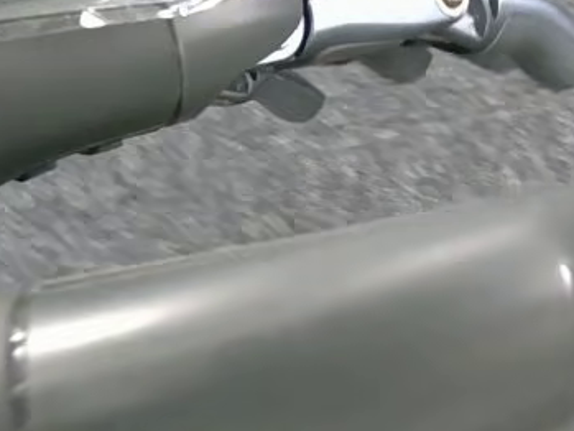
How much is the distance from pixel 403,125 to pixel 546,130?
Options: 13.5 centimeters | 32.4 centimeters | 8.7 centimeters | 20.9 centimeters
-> 8.7 centimeters
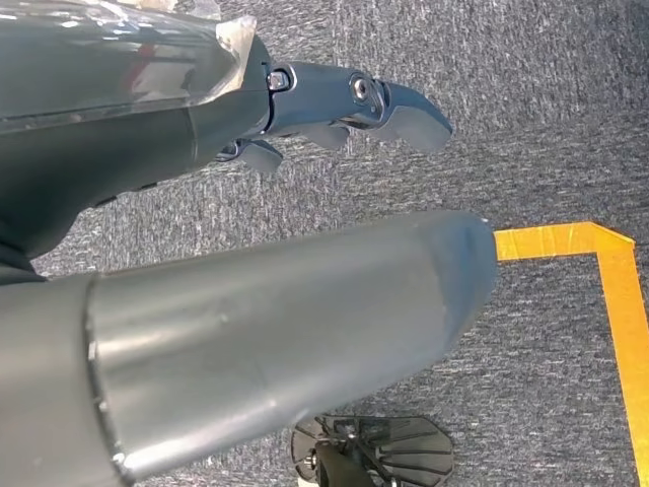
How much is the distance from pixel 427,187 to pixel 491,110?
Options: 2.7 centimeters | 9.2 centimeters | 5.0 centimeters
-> 9.2 centimeters
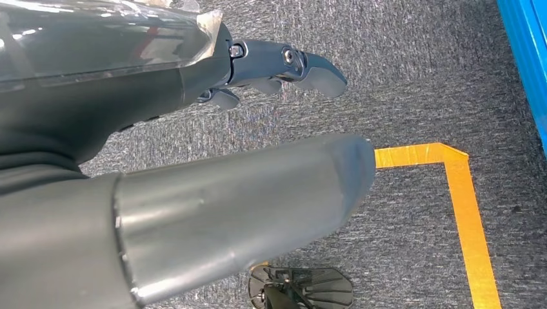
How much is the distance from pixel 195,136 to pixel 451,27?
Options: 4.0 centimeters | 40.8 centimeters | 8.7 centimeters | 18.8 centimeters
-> 40.8 centimeters
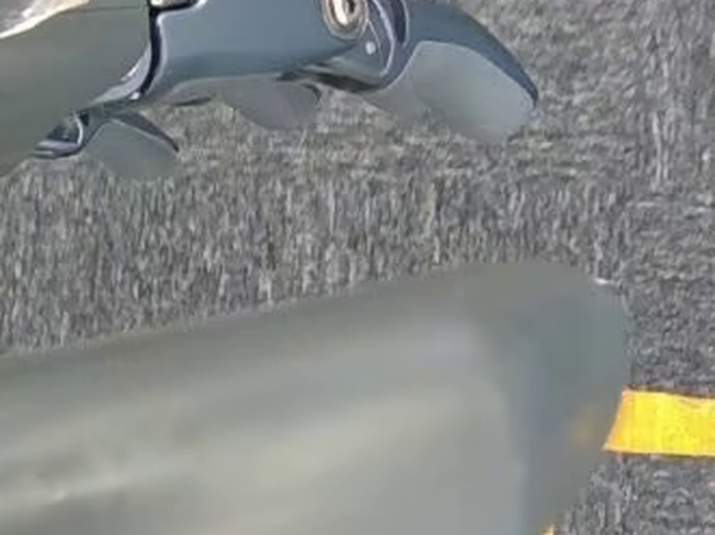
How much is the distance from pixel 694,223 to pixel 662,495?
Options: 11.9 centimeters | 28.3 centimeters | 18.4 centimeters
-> 11.9 centimeters
